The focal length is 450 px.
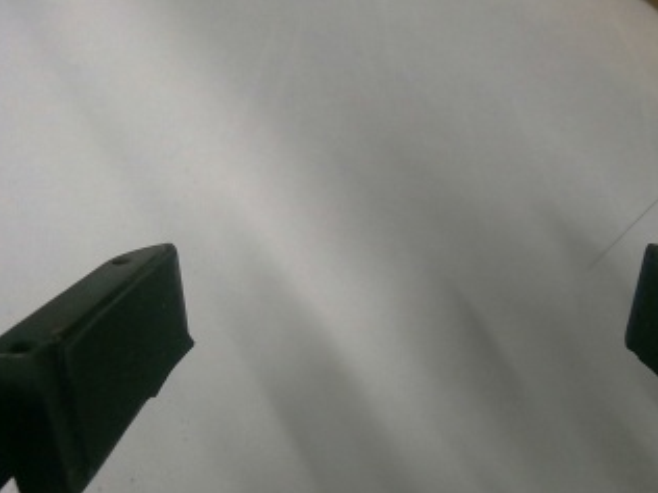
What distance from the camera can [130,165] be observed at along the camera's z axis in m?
0.155

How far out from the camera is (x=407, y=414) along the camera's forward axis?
0.395 ft

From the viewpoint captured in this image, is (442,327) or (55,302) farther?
(442,327)

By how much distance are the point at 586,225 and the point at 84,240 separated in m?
0.155

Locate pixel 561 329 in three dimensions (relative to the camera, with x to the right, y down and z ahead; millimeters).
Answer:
(66, 24, 124)

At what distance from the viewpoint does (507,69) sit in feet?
0.514

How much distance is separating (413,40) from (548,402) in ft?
0.429

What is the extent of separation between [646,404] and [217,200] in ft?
0.452

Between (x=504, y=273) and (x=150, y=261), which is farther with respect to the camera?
(x=504, y=273)

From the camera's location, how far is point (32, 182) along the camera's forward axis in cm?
15.5

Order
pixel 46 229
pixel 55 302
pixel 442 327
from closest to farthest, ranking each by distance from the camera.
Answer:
1. pixel 55 302
2. pixel 442 327
3. pixel 46 229

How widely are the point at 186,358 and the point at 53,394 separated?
74mm

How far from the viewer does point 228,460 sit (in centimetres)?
12.1

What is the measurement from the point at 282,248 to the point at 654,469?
0.387 ft

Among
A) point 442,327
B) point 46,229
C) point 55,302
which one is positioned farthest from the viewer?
point 46,229

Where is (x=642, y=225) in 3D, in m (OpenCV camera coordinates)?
(0.097, -0.006, 0.132)

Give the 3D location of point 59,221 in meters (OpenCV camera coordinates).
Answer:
(-0.084, -0.008, 0.149)

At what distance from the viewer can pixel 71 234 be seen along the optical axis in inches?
5.80

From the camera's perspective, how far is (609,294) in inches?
4.95

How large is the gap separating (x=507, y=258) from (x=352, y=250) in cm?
4.7

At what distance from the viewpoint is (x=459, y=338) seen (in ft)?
0.413

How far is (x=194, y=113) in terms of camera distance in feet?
0.528

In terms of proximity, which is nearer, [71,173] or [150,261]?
[150,261]
